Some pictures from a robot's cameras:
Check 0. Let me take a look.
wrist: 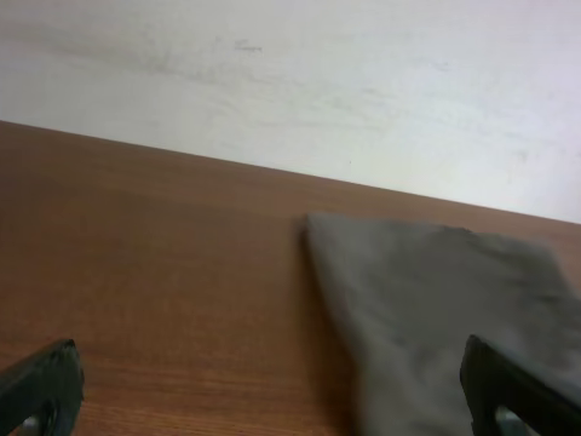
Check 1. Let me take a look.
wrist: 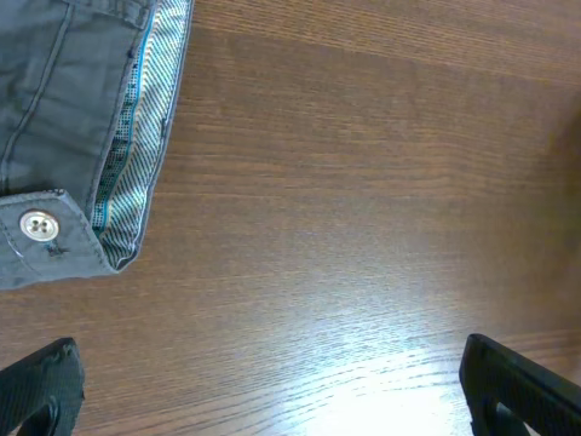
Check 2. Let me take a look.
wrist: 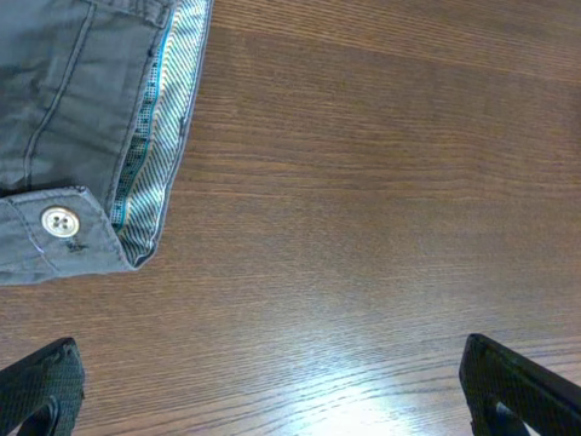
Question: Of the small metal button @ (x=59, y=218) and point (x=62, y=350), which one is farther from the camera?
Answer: The small metal button @ (x=59, y=218)

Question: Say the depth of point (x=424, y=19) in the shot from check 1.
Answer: Approximately 12.1 inches

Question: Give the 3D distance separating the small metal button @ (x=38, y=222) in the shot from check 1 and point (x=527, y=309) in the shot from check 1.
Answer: Approximately 16.1 inches

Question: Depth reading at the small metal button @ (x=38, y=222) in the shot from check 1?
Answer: Approximately 6.3 inches

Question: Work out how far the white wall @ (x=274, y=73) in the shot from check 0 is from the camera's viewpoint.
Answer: Approximately 21.7 inches

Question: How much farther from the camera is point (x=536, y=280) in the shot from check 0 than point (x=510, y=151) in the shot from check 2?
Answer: 5.6 inches

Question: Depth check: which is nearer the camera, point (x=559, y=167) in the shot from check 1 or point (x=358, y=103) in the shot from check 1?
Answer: Point (x=358, y=103) in the shot from check 1

